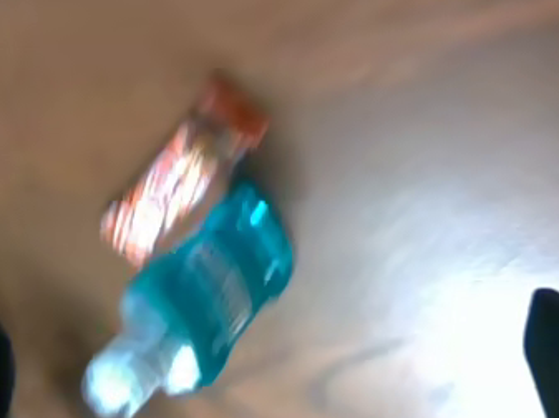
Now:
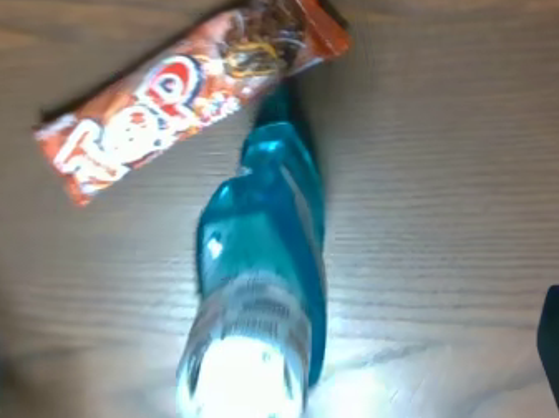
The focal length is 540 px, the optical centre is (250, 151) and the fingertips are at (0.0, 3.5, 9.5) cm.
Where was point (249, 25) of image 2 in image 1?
[196, 131]
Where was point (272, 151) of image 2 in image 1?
[210, 224]
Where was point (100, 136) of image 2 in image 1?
[131, 219]
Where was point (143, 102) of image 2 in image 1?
[149, 193]
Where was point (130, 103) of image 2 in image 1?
[142, 195]
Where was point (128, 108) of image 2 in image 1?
[142, 198]
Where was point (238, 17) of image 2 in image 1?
[191, 125]
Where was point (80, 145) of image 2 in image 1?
[123, 225]
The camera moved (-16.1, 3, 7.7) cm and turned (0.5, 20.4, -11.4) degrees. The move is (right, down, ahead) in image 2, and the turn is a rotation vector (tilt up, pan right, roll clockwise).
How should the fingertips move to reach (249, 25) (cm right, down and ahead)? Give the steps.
In image 1: (196, 131)
Lens distortion: small
Without the rotation = (196, 131) rotated by (-0.5, -20.4, 11.4) degrees = (-8, 102)
Shift in x = -8 - 249 = -257 px
Pixels from centre = -8 - 250 = -258 px
Depth = (focal length * move right - pixels from centre * move ahead) / shift = (540 * (-16.1) - (-258) * 7.7) / (-257) = (-8694 - (-1986.6)) / (-257) = -6707.4 / (-257) = 26.1 cm
Right of the camera = (x - centre x) * depth / focal length = (249 - 250) * 26.1 / 540 = 0.0 cm
Down from the camera = (y - centre y) * depth / focal length = (25 - 151) * 26.1 / 540 = -6.1 cm
Offset = (right, down, depth) - fingertips = (0.0, -6.1, 26.1) - (0.0, 3.5, 9.5) = (0.0, -9.6, 16.6) cm
If I closed now, would that point be between the fingertips? no
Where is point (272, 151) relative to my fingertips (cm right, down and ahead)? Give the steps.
In image 1: (210, 224)
Lens distortion: small
Without the rotation = (210, 224) rotated by (-0.5, -20.4, 11.4) degrees = (-13, 206)
Shift in x = -13 - 272 = -285 px
Pixels from centre = -13 - 250 = -263 px
Depth = (focal length * move right - pixels from centre * move ahead) / shift = (540 * (-16.1) - (-263) * 7.7) / (-285) = (-8694 - (-2025.1)) / (-285) = -6668.9 / (-285) = 23.4 cm
Right of the camera = (x - centre x) * depth / focal length = (272 - 250) * 23.4 / 540 = 1.0 cm
Down from the camera = (y - centre y) * depth / focal length = (151 - 151) * 23.4 / 540 = 0.0 cm
Offset = (right, down, depth) - fingertips = (1.0, 0.0, 23.4) - (0.0, 3.5, 9.5) = (1.0, -3.5, 13.9) cm
If I closed now, would that point be between the fingertips? no
